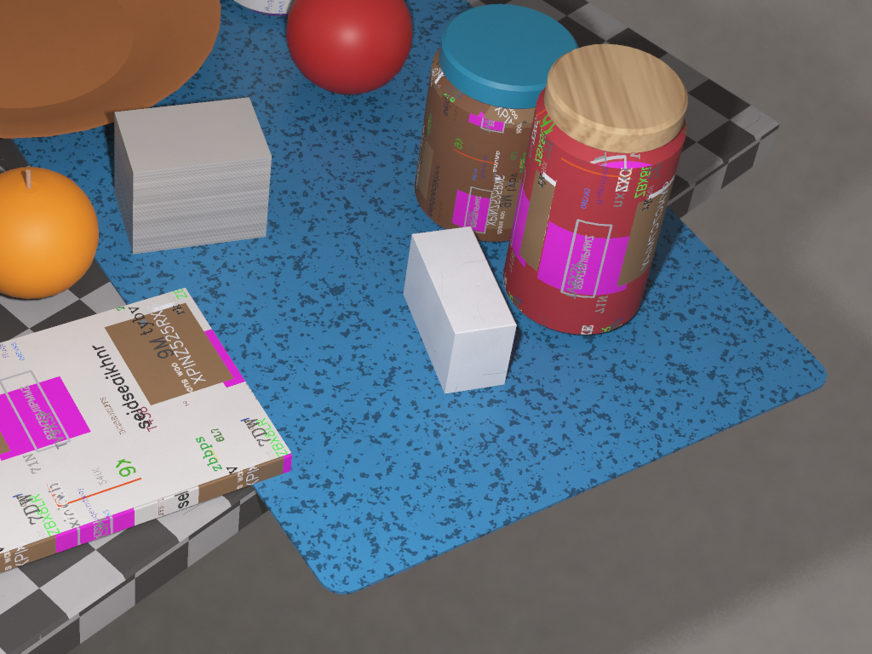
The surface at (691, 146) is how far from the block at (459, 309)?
25 centimetres

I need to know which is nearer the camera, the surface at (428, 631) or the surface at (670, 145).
The surface at (670, 145)

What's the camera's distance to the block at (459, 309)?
95 centimetres

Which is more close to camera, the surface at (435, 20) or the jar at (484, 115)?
The jar at (484, 115)

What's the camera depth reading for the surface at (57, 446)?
90 centimetres

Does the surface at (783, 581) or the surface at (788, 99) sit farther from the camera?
The surface at (788, 99)

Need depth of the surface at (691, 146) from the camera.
113 centimetres

